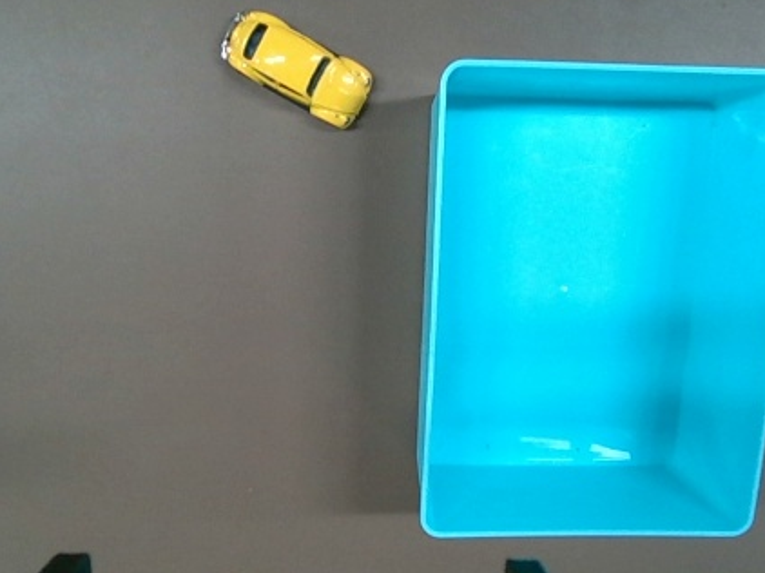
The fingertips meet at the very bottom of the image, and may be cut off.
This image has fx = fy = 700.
The fingertips would come level with the yellow beetle car seen at [280, 58] after a forward move of 0.353 m.
Relative to where the gripper currently aims, the yellow beetle car seen at [280, 58] lies 0.035 m to the left and 0.201 m up.
